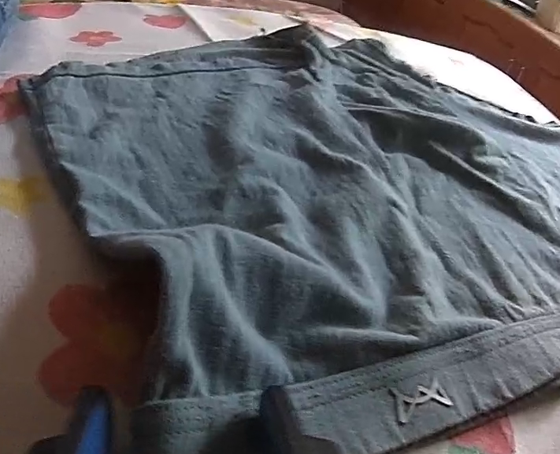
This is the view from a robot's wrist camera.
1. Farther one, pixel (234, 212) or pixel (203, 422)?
pixel (234, 212)
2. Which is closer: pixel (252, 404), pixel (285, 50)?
pixel (252, 404)
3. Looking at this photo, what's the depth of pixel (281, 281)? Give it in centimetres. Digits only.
15.1
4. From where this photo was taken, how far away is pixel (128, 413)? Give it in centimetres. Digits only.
11.8
